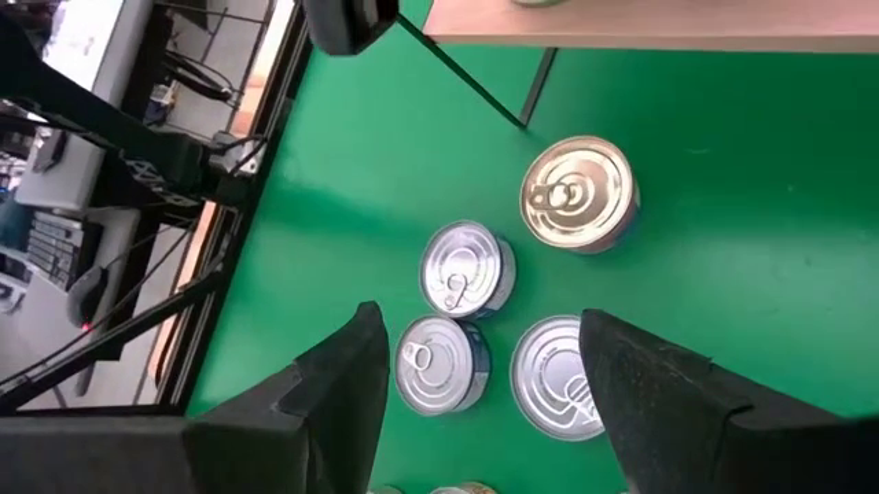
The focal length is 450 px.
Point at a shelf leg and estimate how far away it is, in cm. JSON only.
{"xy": [537, 84], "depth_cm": 42.4}
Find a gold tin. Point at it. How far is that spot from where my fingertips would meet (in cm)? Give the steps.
Where the fingertips would meet: pixel (488, 326), depth ~ 10.9 cm
Gold tin: pixel (578, 192), depth ~ 33.1 cm
Forward = object depth - fingertip depth = 33.1 - 10.9 = 22.2 cm
Right of the fingertips ~ 8.9 cm
Down from the fingertips ~ -6.1 cm
Distance = sqrt(forward**2 + right**2 + down**2) = sqrt(22.2**2 + 8.9**2 + (-6.1)**2) = 24.7 cm
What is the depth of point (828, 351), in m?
0.257
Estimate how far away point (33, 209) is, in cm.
112.0
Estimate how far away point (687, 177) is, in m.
0.327
